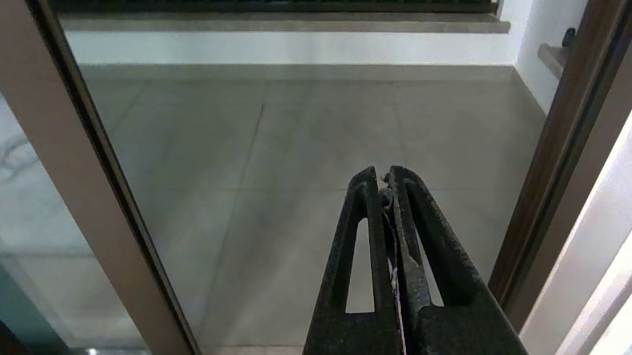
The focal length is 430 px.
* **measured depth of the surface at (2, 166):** 62.9 cm.
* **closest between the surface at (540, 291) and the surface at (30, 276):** The surface at (540, 291).
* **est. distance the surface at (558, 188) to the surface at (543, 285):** 16.2 cm.
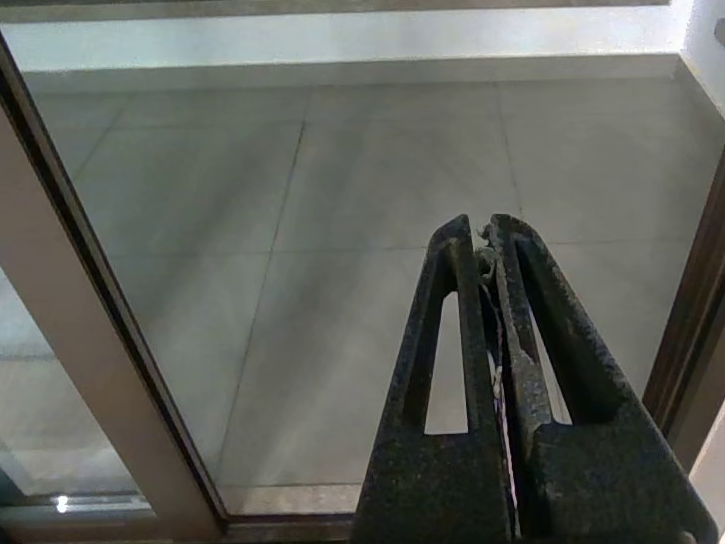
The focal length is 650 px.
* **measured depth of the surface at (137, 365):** 74.9 cm.
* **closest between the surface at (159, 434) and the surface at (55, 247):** The surface at (55, 247).
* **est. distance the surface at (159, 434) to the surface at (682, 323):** 63.5 cm.
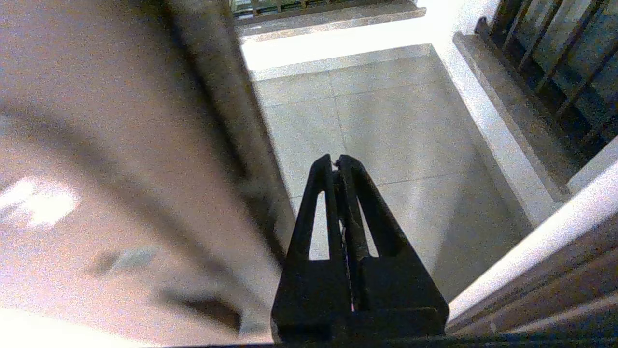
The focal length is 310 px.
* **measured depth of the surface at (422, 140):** 145.9 cm.
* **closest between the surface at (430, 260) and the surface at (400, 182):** The surface at (430, 260).
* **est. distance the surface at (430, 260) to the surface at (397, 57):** 109.6 cm.
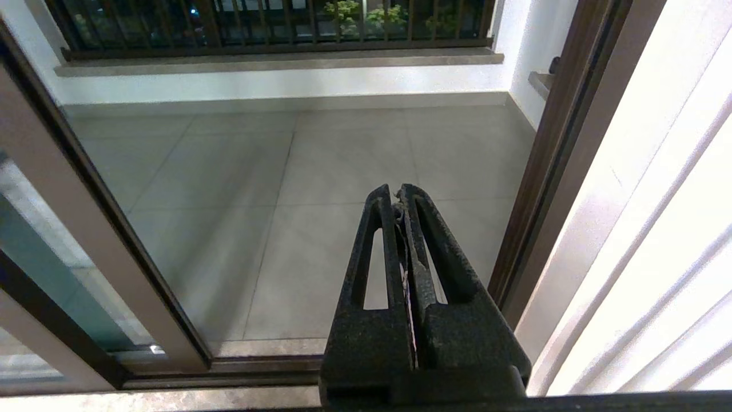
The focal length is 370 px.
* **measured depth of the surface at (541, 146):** 54.5 cm.
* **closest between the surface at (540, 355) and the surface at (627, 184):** The surface at (627, 184).
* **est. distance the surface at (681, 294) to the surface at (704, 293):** 2.5 cm.
